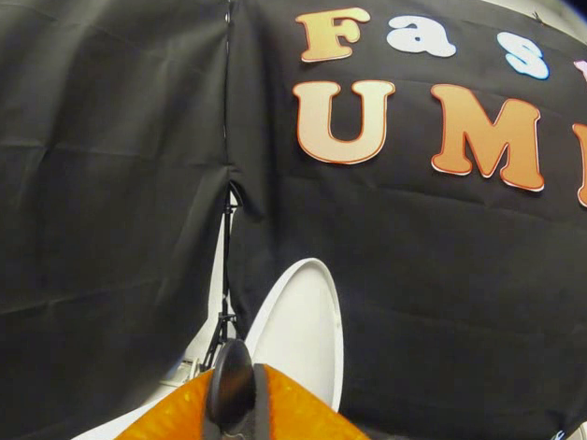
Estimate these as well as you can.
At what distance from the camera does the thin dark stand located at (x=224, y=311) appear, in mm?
1171 mm
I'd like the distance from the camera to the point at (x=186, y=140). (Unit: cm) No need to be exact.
91 cm
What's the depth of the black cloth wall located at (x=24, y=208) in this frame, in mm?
443 mm
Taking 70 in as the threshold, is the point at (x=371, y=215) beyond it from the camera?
No
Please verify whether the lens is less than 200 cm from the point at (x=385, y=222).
Yes
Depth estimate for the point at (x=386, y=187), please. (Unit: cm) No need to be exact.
92 cm
